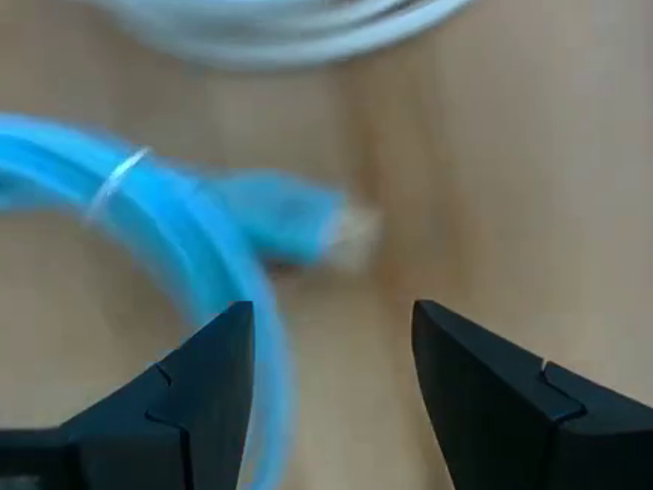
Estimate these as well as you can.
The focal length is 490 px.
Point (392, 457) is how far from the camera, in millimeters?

Around 143 mm.

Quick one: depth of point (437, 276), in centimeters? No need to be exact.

Around 14 cm.

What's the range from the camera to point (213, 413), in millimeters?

Around 70 mm.

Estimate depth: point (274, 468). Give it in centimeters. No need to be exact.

Around 14 cm.

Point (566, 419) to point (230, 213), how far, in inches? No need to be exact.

Around 3 in.

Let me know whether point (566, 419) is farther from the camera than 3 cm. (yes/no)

Yes.

